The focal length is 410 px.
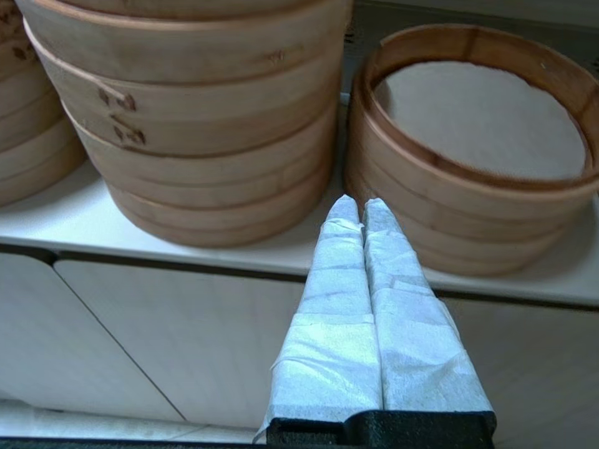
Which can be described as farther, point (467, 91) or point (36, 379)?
point (36, 379)

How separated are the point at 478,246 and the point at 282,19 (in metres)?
0.268

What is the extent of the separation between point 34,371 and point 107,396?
205 mm

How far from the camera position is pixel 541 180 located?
1.071ft

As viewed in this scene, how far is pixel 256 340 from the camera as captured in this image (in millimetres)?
620

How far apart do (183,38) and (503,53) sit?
0.385 m

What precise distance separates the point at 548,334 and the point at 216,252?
41.4 centimetres

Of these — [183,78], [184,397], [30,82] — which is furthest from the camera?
[184,397]

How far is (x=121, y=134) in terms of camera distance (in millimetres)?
334

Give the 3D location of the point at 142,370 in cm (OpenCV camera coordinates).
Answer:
(-32.6, 30.6, 86.0)

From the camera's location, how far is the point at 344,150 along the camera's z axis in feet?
1.653

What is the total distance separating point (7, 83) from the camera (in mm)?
402

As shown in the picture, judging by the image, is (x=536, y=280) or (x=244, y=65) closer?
(x=244, y=65)

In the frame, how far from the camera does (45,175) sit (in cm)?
48.1

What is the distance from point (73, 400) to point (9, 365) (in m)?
0.312

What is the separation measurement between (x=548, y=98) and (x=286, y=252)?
344 mm

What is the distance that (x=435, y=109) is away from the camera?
420mm

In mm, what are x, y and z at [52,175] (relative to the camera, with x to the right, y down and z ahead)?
(-287, -57, 489)

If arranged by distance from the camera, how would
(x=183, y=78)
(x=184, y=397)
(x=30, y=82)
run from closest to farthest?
(x=183, y=78) → (x=30, y=82) → (x=184, y=397)

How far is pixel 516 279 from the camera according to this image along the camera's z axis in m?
0.425

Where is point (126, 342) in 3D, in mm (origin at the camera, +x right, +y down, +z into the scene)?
(-293, 200, 704)

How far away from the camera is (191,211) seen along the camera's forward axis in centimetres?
39.0

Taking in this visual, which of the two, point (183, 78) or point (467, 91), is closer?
point (183, 78)
